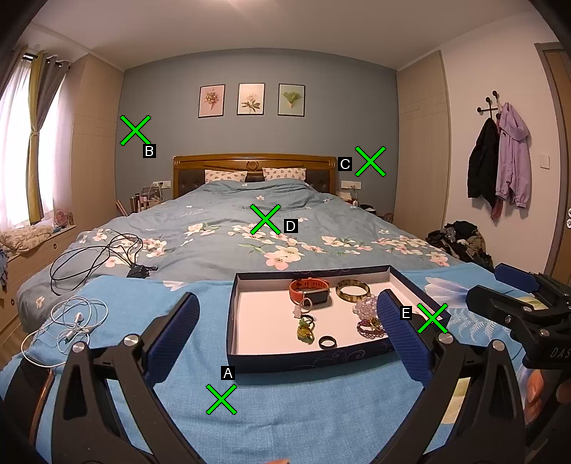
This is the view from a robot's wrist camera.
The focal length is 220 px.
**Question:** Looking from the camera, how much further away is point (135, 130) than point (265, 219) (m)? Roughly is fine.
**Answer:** 0.9 m

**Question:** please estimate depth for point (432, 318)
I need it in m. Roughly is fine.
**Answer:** 0.3 m

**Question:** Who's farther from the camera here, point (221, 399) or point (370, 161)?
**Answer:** Point (370, 161)

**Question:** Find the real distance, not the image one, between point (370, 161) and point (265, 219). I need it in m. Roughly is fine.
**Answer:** 1.9 m

